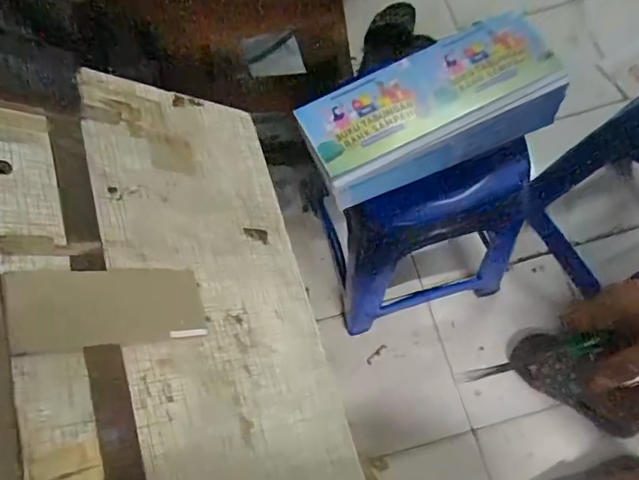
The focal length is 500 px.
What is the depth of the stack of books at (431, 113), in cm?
61.7
